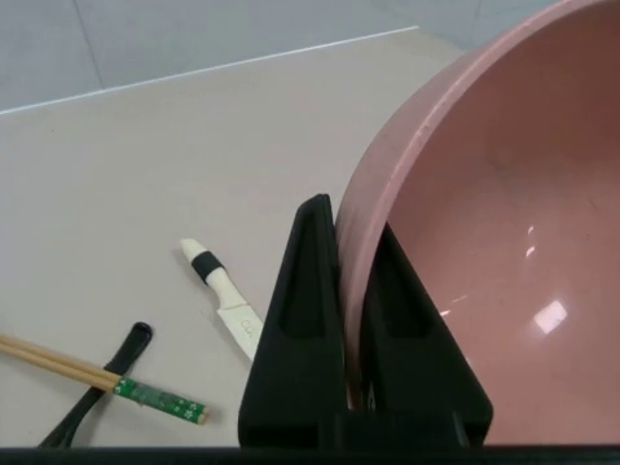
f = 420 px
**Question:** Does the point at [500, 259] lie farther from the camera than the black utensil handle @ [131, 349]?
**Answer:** No.

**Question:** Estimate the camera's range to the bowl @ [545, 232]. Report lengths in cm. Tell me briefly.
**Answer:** That's 15.2 cm.

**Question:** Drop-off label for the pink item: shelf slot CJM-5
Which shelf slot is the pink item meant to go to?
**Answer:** The pink item is meant to go to shelf slot CJM-5.

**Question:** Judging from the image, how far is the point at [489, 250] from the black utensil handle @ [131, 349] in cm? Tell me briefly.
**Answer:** Straight line: 30.7 cm.

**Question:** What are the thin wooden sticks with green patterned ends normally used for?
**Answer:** They look like chopsticks, which are normally used for picking up food.

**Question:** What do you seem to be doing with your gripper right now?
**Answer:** I seem to be gripping a pink, bowl-like object by its rim, perhaps to move it.

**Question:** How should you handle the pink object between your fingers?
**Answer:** I should keep a steady, gentle grip on its rim and keep it level so that it doesn't slip or tip.

